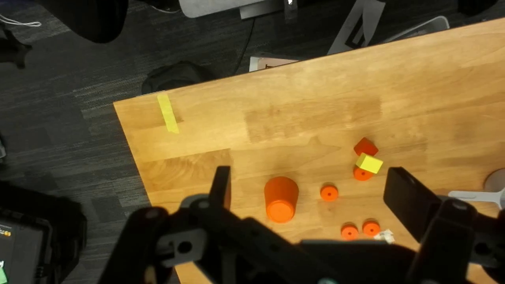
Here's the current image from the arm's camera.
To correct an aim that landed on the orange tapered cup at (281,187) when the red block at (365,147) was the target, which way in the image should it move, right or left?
right
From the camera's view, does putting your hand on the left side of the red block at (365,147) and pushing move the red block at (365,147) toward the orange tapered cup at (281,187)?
no
